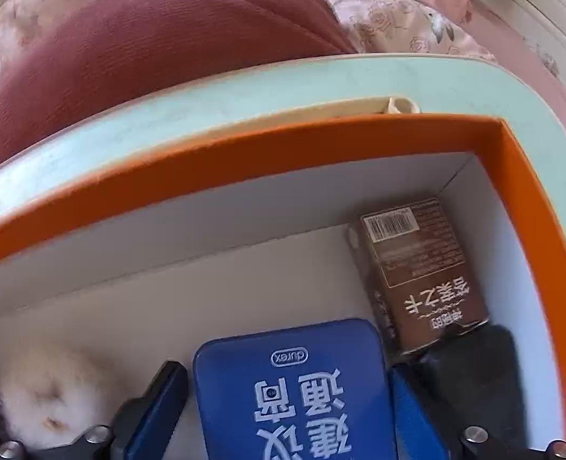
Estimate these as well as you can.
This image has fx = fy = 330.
the blue tin at x=294, y=412 or the surface at x=427, y=438 nearer to camera
Tell me briefly.
The surface at x=427, y=438 sits closer.
Estimate how far from the lens the surface at x=278, y=71 is. Tell me briefly.
176 mm from the camera.
Distance between the surface at x=427, y=438 and the blue tin at x=294, y=412 please
Tell me briefly.
Best guess: 42 mm.
